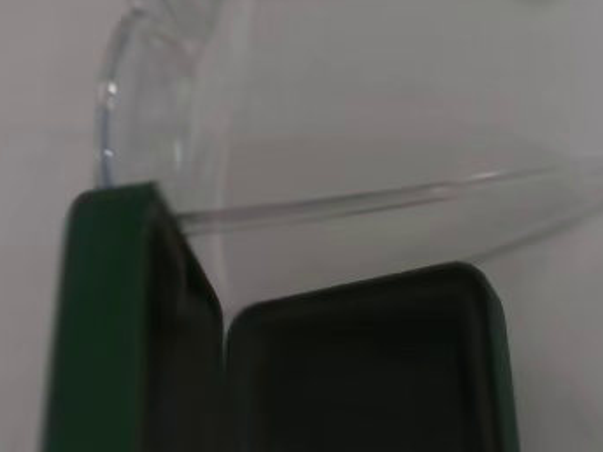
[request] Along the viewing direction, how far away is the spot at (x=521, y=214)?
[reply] Around 10.6 inches
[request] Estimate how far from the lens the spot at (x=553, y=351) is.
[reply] Around 9.9 inches
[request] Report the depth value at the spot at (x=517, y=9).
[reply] Around 11.9 inches
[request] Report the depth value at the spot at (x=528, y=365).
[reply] Around 9.8 inches
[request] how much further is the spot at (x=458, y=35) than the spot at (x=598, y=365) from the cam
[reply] Around 2.2 inches
